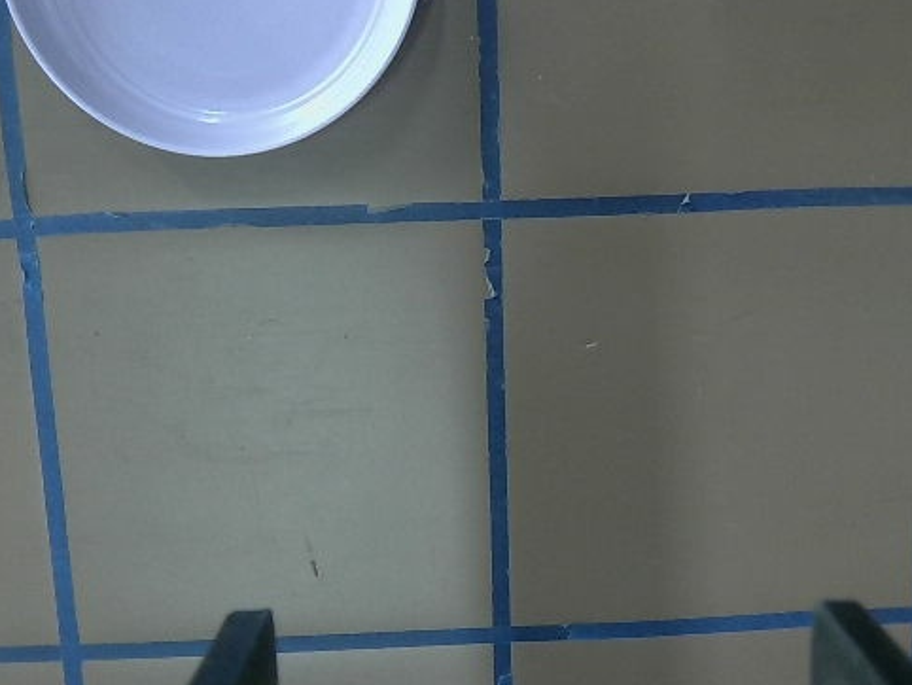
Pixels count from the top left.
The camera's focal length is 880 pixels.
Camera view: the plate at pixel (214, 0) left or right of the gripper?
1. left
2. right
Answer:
1. left
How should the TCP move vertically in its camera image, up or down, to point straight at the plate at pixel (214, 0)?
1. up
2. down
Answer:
1. up
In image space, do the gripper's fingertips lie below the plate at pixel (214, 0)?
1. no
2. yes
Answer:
2. yes
